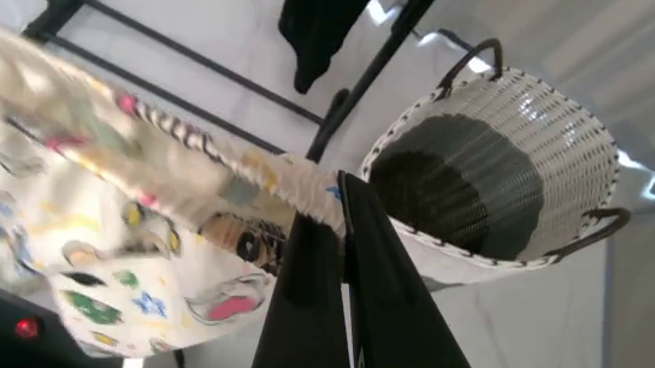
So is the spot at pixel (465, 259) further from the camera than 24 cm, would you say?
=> yes
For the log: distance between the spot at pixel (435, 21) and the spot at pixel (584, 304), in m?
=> about 0.939 m
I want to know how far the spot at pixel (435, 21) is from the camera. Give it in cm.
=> about 122.7 cm
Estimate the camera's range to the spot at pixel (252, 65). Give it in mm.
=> about 1048 mm
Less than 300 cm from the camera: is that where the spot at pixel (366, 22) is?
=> yes
